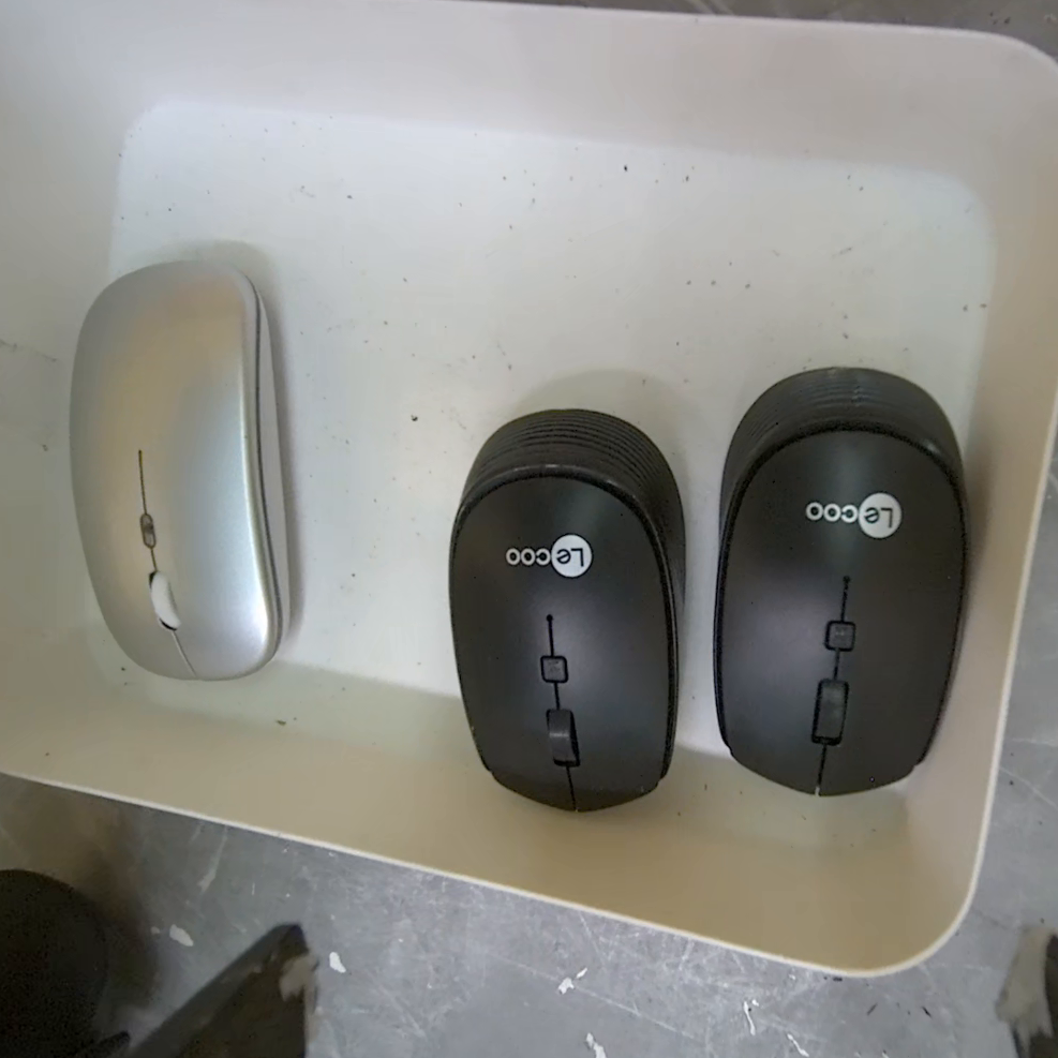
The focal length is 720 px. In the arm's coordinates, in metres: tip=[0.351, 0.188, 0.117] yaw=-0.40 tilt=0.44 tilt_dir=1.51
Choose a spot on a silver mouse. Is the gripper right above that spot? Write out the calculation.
Silver mouse: at (170, 408)
Where the gripper would land: (714, 726)
Gap right in the image ≈ -0.152 m
Gap up in the image ≈ 0.082 m
Image right, in the arm's axes = (cos(yaw), sin(yaw)) = (cos(-0.40), sin(-0.40)) = (0.921, -0.389)
Image up, in the arm's axes = (-sin(yaw), cos(yaw)) = (0.389, 0.921)
Move = gap right * image right + gap up * image up = -0.152 * (0.921, -0.389) + 0.082 * (0.389, 0.921) = (-0.108, 0.135) m
Target = tip + move = (0.351, 0.188) + (-0.108, 0.135) = (0.243, 0.323) m
Length of the move = sqrt((-0.108)^2 + 0.135^2) = 0.173 m
Lined up (within 0.02 m)? 0.173 >= 0.02, so no
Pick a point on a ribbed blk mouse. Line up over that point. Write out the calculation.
Ribbed blk mouse: at (843, 525)
Where the gripper would land: (714, 726)
Gap right in the image ≈ 0.029 m
Gap up in the image ≈ 0.054 m
Image right, in the arm's axes = (cos(yaw), sin(yaw)) = (cos(-0.40), sin(-0.40)) = (0.921, -0.389)
Image up, in the arm's axes = (-sin(yaw), cos(yaw)) = (0.389, 0.921)
Move = gap right * image right + gap up * image up = 0.029 * (0.921, -0.389) + 0.054 * (0.389, 0.921) = (0.048, 0.038) m
Target = tip + move = (0.351, 0.188) + (0.048, 0.038) = (0.399, 0.226) m
Length of the move = sqrt(0.048^2 + 0.038^2) = 0.061 m
Lined up already (within 0.02 m)? 0.061 >= 0.02, so no
